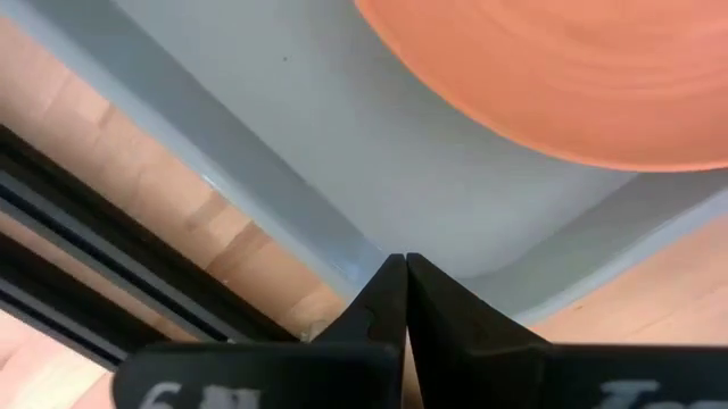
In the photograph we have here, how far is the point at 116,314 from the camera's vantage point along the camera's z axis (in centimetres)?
19.4

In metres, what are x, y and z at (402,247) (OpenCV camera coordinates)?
(0.017, 0.019, 0.180)

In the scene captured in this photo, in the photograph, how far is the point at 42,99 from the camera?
15.5cm

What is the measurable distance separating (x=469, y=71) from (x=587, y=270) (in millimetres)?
100

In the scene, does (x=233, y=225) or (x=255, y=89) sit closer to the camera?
(x=255, y=89)

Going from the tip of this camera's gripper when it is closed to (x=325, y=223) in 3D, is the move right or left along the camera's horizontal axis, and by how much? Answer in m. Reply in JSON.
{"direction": "left", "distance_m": 0.030}

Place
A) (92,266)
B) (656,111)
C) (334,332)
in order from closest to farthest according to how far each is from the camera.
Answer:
(334,332), (656,111), (92,266)

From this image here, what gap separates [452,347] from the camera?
0.062 meters

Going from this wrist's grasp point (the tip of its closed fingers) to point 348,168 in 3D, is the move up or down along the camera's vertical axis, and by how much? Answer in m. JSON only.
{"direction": "up", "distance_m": 0.037}

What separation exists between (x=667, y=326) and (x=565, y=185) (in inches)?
4.20

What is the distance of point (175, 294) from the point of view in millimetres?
175

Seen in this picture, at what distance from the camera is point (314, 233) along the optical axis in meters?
0.179

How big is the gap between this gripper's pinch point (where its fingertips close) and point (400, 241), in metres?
0.070

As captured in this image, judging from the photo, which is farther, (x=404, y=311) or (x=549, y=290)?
(x=549, y=290)

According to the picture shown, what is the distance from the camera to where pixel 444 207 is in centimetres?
17.0

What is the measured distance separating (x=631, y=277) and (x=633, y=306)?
0.019 metres

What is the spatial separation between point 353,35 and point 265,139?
57 mm

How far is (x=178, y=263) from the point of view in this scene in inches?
7.11

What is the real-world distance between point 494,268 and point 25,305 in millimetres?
233

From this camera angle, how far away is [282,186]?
170mm

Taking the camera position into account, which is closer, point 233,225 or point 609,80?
point 609,80

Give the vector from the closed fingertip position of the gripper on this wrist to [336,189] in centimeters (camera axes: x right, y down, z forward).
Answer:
(-2.4, -2.8, 6.0)

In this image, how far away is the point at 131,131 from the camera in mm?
159

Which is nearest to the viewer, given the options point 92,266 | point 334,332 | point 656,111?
point 334,332

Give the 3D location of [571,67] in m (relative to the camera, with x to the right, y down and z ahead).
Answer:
(0.079, -0.055, 0.142)

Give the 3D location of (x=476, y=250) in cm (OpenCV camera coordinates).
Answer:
(5.3, 2.0, 17.9)

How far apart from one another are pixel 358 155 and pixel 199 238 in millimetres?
90
